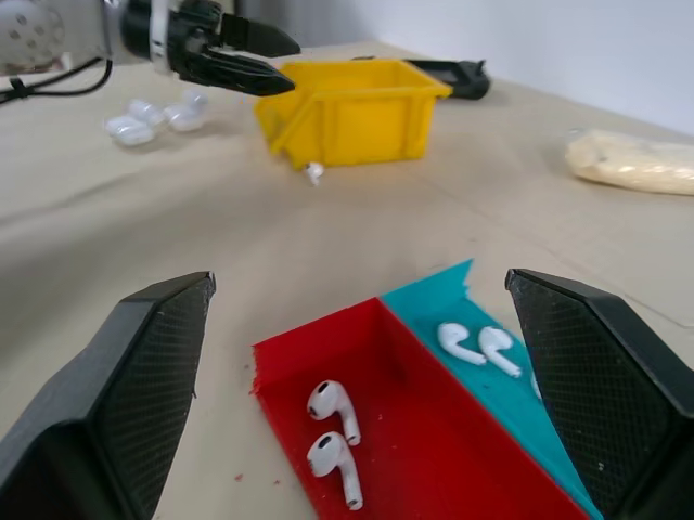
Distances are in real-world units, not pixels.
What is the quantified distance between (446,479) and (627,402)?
0.473 feet

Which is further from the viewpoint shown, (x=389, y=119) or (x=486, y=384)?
(x=389, y=119)

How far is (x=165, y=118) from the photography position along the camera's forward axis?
1.553ft

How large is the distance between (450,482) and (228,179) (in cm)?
32.1

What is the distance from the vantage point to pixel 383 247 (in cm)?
33.0

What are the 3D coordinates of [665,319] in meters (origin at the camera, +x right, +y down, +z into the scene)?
(0.216, 0.040, 0.278)

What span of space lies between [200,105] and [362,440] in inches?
16.94

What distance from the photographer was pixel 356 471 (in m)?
0.182

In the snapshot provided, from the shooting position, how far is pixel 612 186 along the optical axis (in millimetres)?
436

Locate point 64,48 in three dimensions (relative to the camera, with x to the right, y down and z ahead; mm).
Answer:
(-197, -152, 304)

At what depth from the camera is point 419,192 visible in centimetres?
40.7

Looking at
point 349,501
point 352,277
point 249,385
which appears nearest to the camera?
point 349,501

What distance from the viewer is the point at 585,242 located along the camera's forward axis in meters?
0.350

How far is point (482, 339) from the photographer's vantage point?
242mm

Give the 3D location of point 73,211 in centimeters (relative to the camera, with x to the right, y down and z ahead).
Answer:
(-21.8, -3.9, 34.8)

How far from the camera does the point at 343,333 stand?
233 millimetres

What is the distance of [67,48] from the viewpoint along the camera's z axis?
305 mm

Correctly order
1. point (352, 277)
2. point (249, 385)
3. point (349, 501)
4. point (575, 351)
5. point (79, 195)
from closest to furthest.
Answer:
1. point (575, 351)
2. point (349, 501)
3. point (249, 385)
4. point (352, 277)
5. point (79, 195)

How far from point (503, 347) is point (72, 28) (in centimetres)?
36.1

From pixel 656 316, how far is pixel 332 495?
0.802ft

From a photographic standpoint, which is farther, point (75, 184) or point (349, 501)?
point (75, 184)

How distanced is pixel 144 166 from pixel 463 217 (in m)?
0.309

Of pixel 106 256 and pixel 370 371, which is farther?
pixel 106 256
